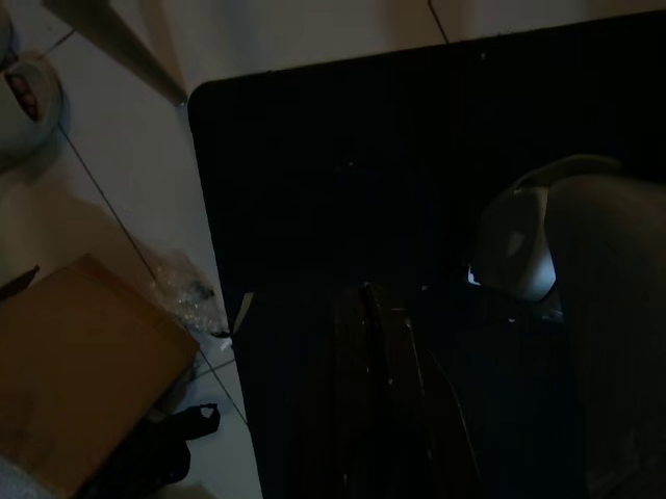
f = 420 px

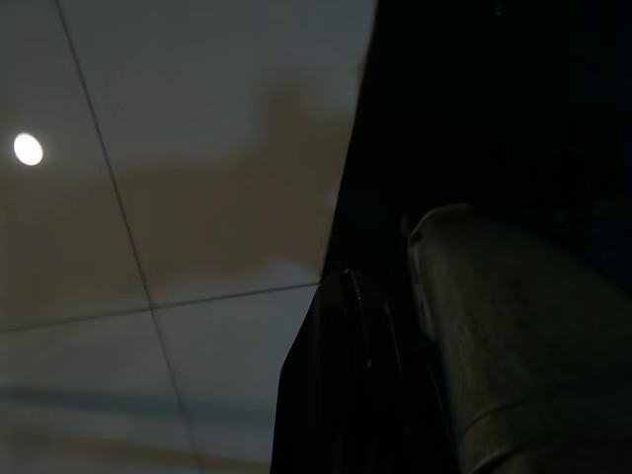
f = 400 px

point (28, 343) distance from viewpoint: 82.3 centimeters
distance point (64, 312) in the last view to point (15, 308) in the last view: 10.1 centimeters
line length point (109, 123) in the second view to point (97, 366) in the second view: 49.4 centimeters
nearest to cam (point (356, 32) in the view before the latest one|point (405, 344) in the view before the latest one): point (405, 344) in the view before the latest one
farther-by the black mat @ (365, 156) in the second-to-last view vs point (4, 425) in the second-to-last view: 15.1 centimeters
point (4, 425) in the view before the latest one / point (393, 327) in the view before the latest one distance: 58.6 centimeters
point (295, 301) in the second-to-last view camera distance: 69.5 centimeters
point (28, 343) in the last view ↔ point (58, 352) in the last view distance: 7.6 centimeters
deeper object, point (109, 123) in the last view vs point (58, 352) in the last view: point (58, 352) in the last view
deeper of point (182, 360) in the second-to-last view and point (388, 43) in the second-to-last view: point (182, 360) in the second-to-last view
